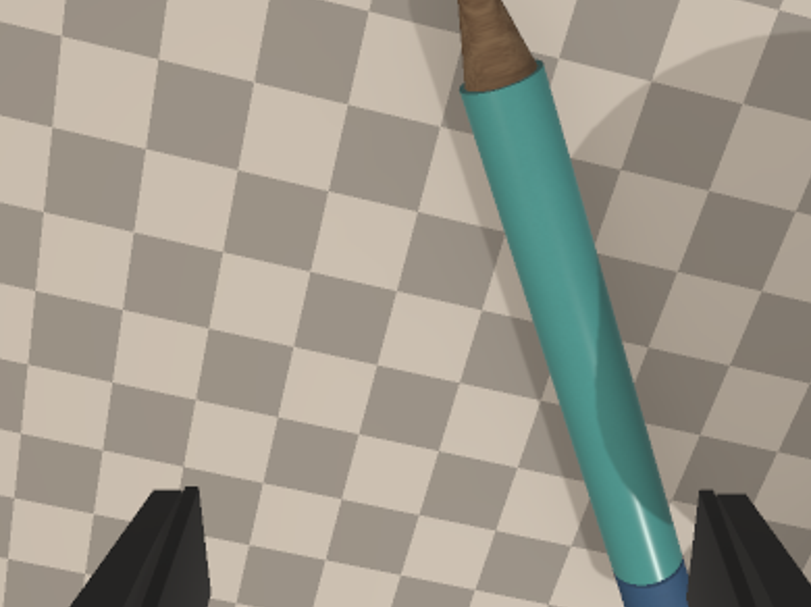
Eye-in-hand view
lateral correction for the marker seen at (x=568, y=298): right
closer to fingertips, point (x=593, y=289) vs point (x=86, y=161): point (x=593, y=289)
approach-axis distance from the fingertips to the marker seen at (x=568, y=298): 94 millimeters
